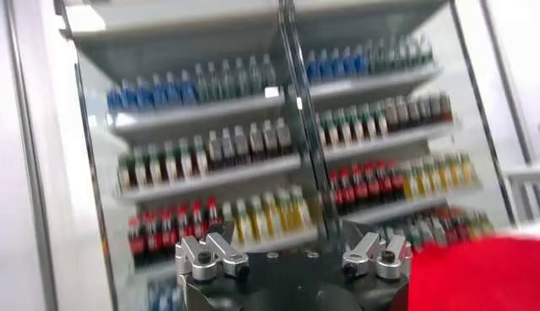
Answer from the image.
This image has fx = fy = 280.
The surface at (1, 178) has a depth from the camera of 121.2 cm.
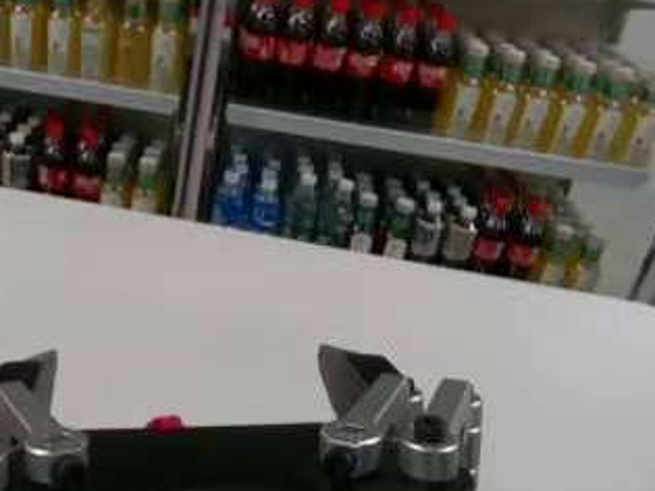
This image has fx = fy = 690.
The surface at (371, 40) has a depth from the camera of 141.5 cm.
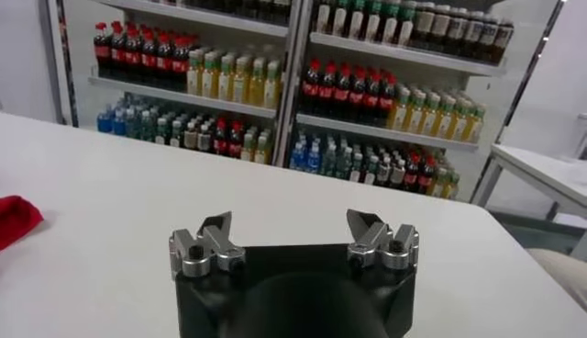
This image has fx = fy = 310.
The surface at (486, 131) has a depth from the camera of 145.4 cm.
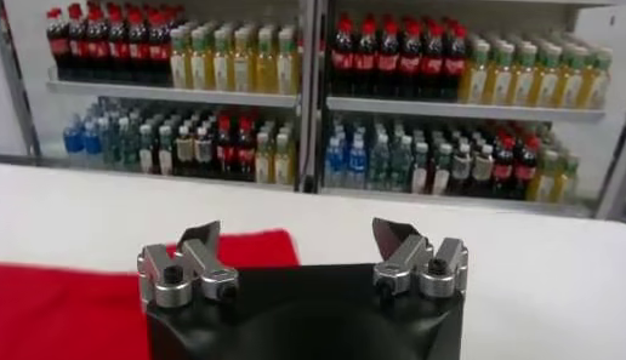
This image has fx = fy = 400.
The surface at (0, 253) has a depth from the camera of 42.4 cm.
